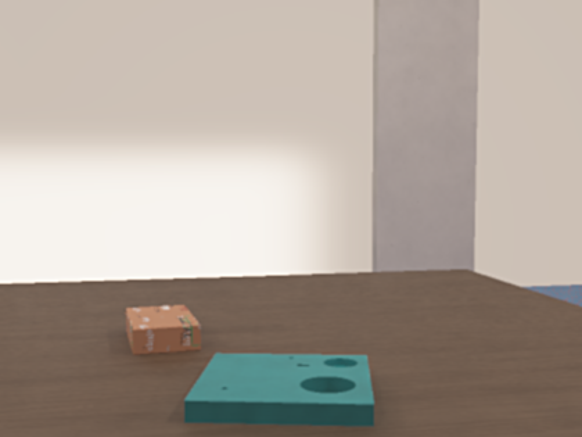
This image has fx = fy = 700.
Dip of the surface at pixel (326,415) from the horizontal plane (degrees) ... 90 degrees
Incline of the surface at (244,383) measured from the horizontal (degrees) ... 0 degrees
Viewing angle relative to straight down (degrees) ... 86 degrees
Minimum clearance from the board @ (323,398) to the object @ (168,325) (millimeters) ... 70 mm
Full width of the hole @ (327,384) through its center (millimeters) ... 38 mm
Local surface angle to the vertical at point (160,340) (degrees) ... 0 degrees
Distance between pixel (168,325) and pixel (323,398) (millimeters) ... 221 mm
